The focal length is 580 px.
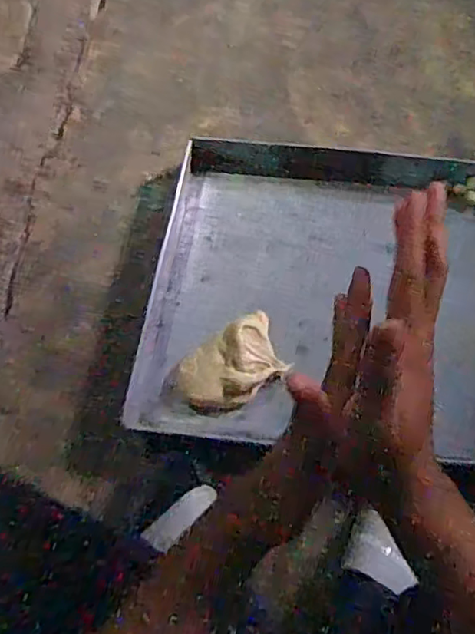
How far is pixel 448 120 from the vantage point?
87.1cm

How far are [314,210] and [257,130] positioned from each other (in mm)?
180

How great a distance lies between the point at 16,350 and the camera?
0.871m

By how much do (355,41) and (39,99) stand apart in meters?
0.545

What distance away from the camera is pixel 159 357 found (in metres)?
0.803

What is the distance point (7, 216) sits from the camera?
0.925 metres

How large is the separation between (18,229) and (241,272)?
0.351 m

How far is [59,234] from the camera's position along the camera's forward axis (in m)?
0.916

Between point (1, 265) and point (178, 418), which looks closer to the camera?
point (178, 418)

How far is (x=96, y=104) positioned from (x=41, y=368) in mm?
429

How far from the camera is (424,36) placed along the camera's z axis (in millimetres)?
932

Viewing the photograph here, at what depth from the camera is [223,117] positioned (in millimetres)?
920

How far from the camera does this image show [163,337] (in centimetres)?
81.0

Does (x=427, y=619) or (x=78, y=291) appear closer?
(x=427, y=619)

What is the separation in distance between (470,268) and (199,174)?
426 mm

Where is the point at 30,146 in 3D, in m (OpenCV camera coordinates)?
(-0.326, -0.279, 0.954)

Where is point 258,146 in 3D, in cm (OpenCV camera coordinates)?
(3.3, -26.7, 87.7)

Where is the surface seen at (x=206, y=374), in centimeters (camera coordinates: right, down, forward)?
(-3.5, 6.5, 77.3)

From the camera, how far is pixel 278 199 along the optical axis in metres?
0.841

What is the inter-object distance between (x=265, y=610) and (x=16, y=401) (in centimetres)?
51.5

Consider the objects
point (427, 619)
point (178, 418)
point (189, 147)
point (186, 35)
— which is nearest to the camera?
point (427, 619)

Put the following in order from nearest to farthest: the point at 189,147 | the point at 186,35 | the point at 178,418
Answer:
1. the point at 178,418
2. the point at 189,147
3. the point at 186,35
